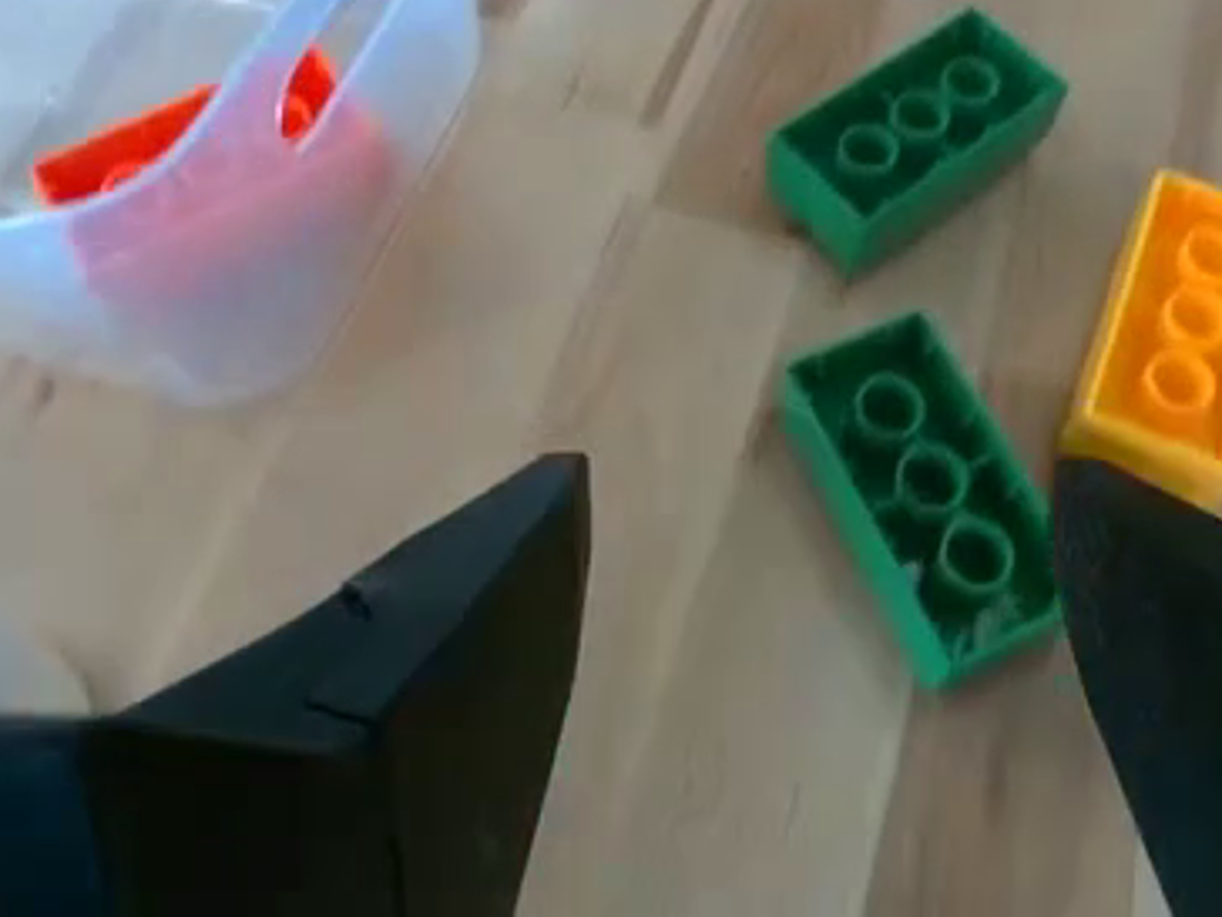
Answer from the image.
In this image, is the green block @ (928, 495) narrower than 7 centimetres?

Yes.

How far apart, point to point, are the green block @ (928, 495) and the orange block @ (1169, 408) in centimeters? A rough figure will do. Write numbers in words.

Five centimetres.

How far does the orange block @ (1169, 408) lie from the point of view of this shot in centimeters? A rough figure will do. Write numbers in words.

Twenty-one centimetres.

